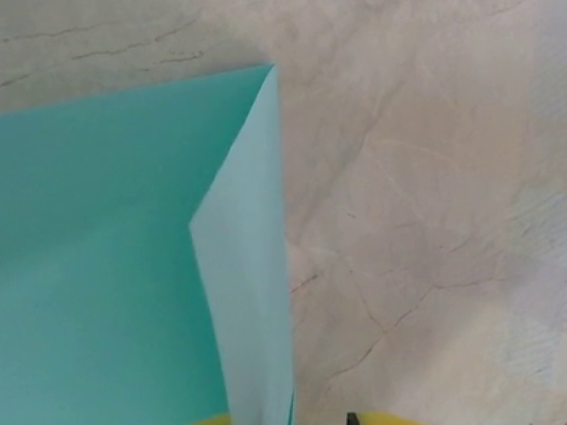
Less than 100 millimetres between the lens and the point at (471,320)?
No.

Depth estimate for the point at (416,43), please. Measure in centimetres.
Approximately 18.5 centimetres.

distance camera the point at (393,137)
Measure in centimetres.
Approximately 18.9 centimetres.

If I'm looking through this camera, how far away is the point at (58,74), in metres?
Approximately 0.106 metres.

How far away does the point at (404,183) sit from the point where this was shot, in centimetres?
Approximately 20.2 centimetres.

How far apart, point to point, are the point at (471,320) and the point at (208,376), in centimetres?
Approximately 17.0 centimetres.

